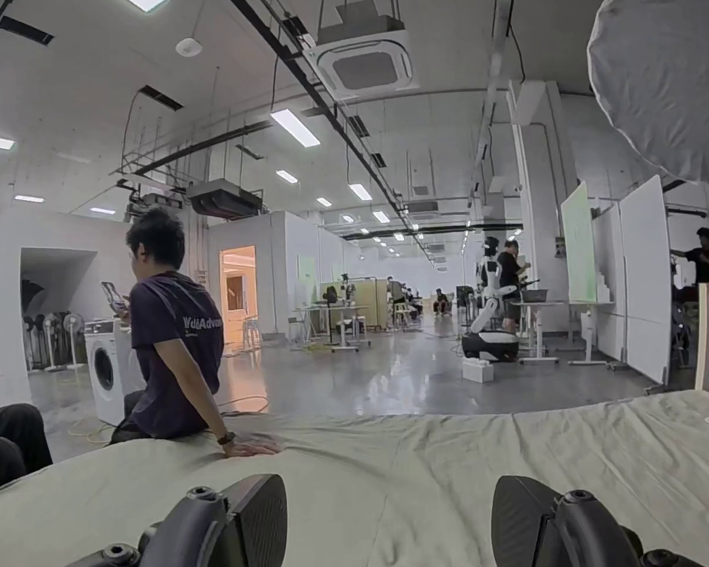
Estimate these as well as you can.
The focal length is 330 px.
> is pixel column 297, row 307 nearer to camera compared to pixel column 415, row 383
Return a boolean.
false
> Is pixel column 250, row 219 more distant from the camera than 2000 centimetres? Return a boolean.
false
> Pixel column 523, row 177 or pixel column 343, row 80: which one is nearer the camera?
pixel column 343, row 80
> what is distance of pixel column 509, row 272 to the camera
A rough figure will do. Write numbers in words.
three hundred eighty-three centimetres
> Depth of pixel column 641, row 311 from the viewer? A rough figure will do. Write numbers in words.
two hundred thirty centimetres
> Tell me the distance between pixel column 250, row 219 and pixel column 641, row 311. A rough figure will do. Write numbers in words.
seven hundred fifty centimetres
